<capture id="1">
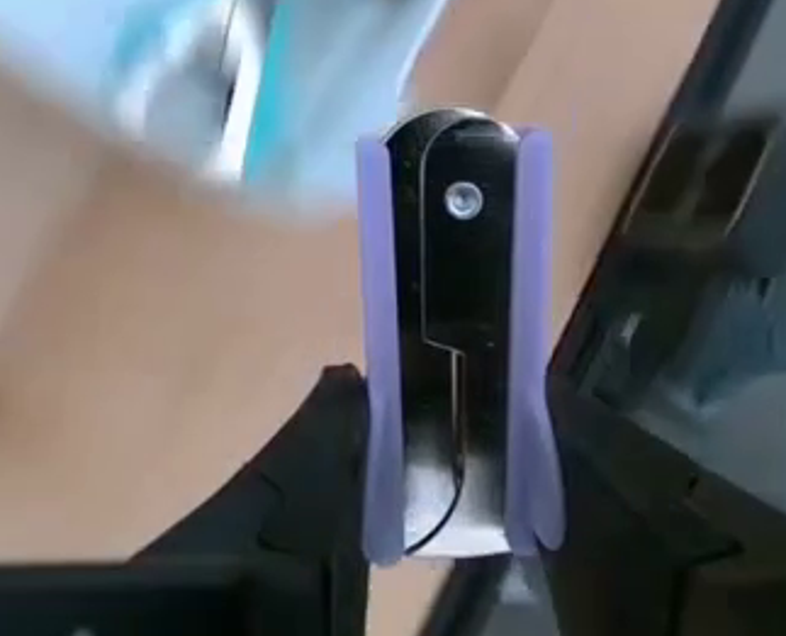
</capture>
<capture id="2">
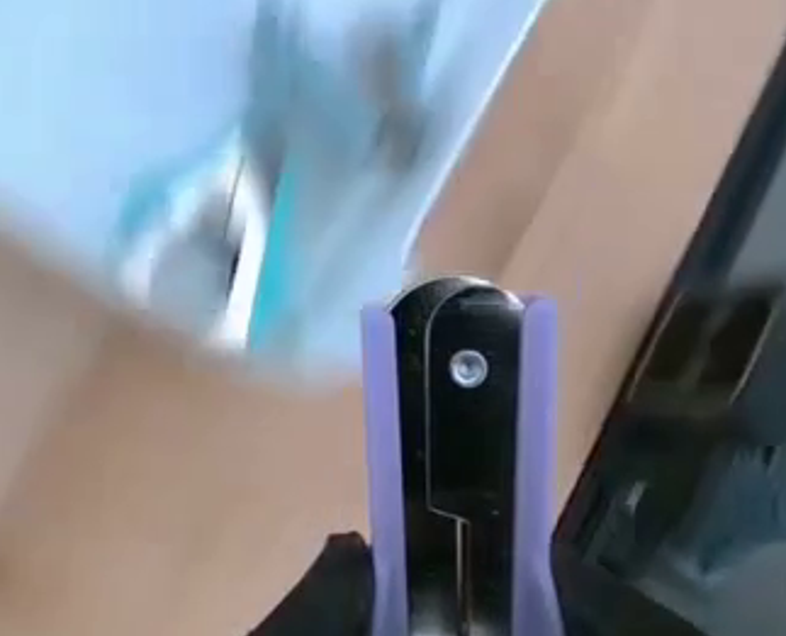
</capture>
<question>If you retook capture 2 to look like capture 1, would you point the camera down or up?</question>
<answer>down</answer>
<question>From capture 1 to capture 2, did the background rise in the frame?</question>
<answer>no</answer>
